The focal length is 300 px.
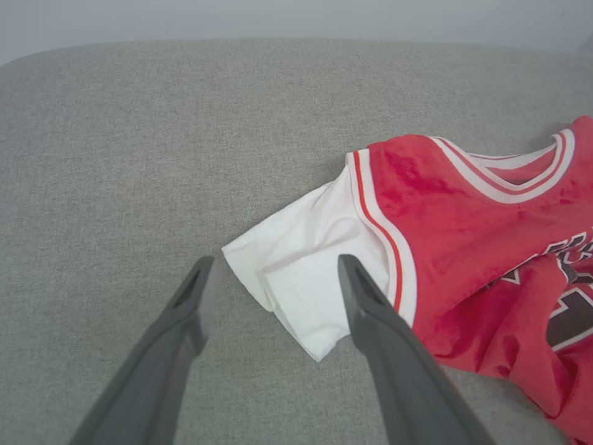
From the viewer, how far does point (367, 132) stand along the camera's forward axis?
0.296m

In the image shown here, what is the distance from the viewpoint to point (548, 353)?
175mm

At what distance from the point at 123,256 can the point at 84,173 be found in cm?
9.3

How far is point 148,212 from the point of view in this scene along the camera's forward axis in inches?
9.49

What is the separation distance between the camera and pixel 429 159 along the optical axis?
0.227 meters

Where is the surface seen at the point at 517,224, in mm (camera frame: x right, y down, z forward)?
(161, 2, 226)

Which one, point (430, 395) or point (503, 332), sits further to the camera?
point (503, 332)

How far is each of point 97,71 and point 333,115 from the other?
10.09 inches

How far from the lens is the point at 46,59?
309mm

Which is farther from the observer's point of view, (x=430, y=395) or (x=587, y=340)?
(x=587, y=340)

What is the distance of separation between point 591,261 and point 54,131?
47.2 centimetres

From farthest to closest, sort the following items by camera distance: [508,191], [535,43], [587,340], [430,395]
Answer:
[535,43] → [508,191] → [587,340] → [430,395]

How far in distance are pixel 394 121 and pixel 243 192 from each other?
0.558 ft

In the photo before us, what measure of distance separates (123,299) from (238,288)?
82 mm

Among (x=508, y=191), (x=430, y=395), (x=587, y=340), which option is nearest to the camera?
(x=430, y=395)

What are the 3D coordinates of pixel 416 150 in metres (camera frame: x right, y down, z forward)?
(0.088, -0.053, 0.227)

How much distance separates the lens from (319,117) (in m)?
0.301

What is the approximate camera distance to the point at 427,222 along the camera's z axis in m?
0.226

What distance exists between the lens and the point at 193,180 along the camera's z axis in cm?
25.6

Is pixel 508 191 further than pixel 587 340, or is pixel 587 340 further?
pixel 508 191

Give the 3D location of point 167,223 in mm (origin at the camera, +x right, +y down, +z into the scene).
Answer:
(-102, 1, 237)

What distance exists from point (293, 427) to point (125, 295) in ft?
0.474

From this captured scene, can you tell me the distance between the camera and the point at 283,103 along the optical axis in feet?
1.008
